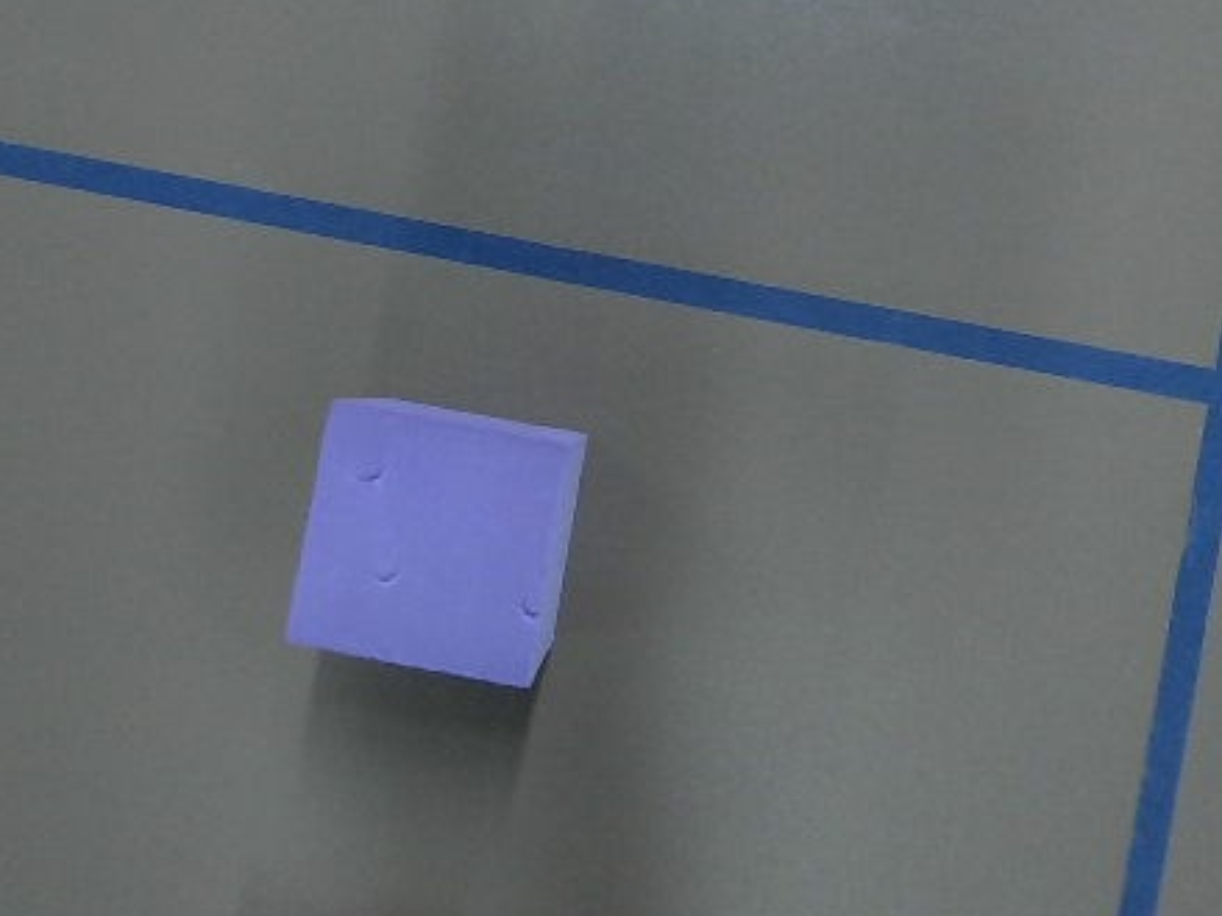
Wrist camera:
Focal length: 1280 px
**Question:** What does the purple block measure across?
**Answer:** Around 0.063 m, I'd say.

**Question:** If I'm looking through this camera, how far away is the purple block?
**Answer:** Roughly 0.312 m.

